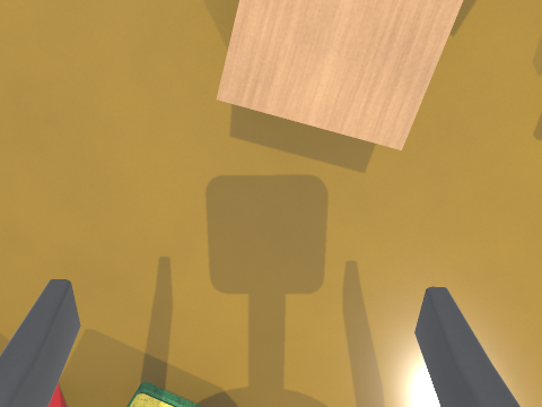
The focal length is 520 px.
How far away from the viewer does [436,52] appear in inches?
4.99

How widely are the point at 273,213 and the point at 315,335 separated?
61 millimetres

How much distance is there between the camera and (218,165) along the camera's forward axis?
0.194 meters

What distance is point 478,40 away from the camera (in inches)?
6.82

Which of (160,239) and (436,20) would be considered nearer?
(436,20)

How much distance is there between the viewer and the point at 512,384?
0.770ft

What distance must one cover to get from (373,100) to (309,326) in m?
0.122

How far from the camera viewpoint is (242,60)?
12.9cm

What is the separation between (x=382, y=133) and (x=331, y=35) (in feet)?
0.093

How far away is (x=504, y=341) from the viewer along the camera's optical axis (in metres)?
0.225

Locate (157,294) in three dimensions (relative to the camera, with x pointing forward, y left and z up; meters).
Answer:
(0.220, 0.048, -0.039)

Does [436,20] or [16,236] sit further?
[16,236]

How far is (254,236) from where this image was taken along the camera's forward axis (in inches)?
8.14

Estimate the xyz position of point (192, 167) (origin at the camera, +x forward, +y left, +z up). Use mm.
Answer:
(195, 30, 13)

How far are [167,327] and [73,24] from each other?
12.8 centimetres

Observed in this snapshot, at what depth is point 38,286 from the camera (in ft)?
0.722

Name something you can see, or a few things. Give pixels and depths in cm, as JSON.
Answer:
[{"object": "block", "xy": [338, 62], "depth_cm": 12.8}]
